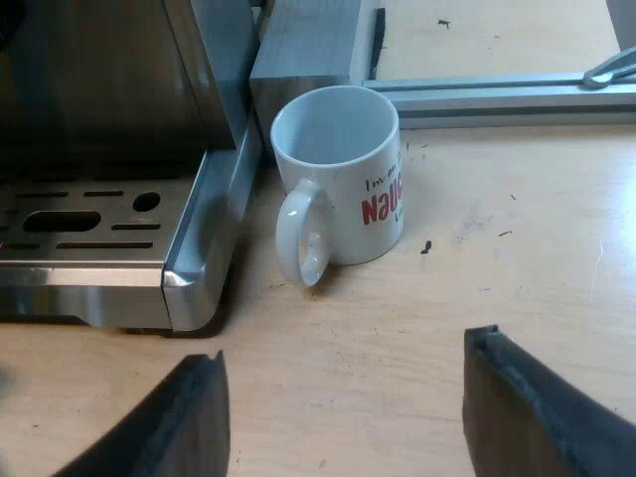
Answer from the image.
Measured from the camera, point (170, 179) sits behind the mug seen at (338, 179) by six centimetres.
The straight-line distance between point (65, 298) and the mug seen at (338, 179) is nineteen centimetres.
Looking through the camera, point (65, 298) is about thirty-nine centimetres away.
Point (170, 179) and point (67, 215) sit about seven centimetres from each other.
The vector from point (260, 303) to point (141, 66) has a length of eighteen centimetres.
